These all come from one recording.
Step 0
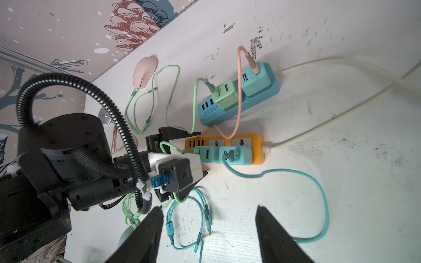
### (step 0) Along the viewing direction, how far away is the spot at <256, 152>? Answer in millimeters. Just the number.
231

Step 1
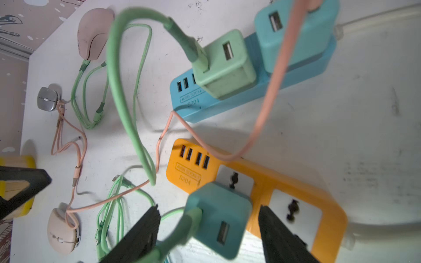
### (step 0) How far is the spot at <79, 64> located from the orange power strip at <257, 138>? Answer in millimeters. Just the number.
853

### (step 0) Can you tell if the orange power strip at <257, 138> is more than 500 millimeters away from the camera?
no

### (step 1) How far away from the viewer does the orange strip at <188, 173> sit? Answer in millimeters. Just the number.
158

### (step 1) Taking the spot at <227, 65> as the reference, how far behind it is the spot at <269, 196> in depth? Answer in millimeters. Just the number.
22

